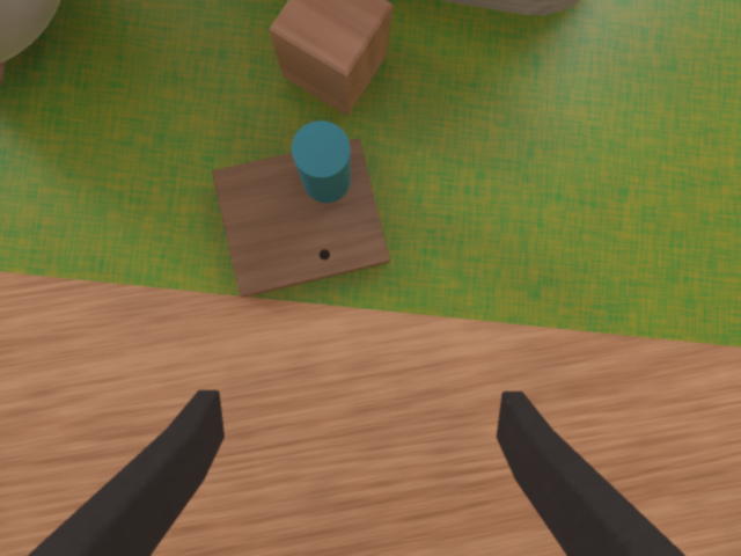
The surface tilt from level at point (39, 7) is 67°.
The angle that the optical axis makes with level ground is 85°.
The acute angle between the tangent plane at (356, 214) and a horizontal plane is 0°.
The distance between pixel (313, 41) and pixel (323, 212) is 7 centimeters.
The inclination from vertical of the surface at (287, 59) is 0°.
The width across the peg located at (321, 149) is 2 centimeters.
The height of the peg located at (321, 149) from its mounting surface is 4 centimeters.
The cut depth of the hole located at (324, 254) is 1 centimeter.
